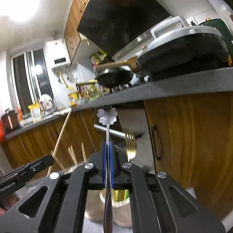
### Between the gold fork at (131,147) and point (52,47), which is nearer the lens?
Of the two, point (52,47) and the gold fork at (131,147), the one nearest the camera is the gold fork at (131,147).

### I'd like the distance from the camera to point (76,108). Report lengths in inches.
Seen from the camera, point (76,108) lies at a depth of 47.8 inches.

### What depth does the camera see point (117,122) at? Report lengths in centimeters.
Measured from the camera, point (117,122) is 58.7 centimeters away.

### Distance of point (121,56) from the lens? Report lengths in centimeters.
The range from the camera to point (121,56) is 111.8 centimeters.

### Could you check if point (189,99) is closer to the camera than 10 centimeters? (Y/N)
N

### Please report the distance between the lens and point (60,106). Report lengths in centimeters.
Along the camera's viewing axis, point (60,106) is 155.2 centimeters out.

